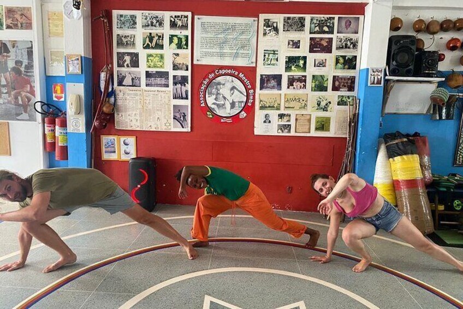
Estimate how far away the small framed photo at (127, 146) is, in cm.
488.3
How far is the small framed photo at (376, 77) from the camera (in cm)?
430.1
